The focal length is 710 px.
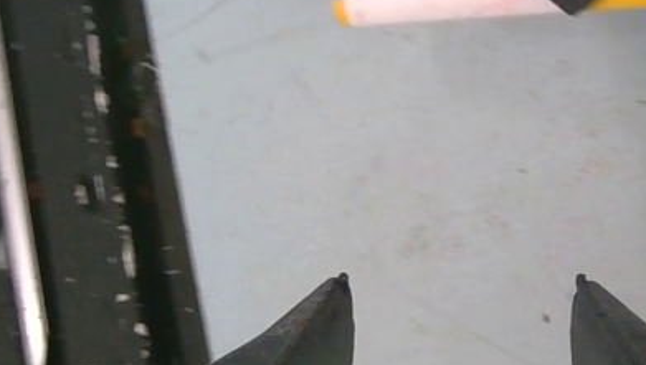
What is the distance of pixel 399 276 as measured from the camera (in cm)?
32.2

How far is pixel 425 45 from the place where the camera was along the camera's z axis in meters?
0.33

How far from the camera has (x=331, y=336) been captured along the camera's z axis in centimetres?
12.4

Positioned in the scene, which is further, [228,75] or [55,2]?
[55,2]

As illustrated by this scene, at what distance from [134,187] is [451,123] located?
0.15 m

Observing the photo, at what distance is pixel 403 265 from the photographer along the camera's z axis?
32.2 centimetres

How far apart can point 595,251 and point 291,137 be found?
0.489ft

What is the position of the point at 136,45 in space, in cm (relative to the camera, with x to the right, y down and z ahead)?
(-8.8, -6.6, 37.4)

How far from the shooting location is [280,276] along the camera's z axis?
1.108 ft

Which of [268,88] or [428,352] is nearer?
[428,352]

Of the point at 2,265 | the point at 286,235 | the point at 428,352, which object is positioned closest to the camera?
the point at 428,352

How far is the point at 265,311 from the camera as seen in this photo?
0.34 m

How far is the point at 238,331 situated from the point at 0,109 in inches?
6.30

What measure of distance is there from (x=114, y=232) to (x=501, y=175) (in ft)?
0.60

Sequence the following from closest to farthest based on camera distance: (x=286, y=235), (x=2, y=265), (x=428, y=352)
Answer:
(x=428, y=352)
(x=286, y=235)
(x=2, y=265)

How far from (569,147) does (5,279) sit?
272mm

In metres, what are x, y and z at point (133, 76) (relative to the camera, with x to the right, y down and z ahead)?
(-0.089, -0.051, 0.373)

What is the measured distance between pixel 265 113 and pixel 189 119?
3.7 centimetres

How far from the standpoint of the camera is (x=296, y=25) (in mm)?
348

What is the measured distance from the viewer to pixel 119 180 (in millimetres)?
364

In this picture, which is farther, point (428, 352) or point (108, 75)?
point (108, 75)

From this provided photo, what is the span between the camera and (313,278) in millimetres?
333

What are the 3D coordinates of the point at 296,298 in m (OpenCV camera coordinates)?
(-0.011, 0.053, 0.335)
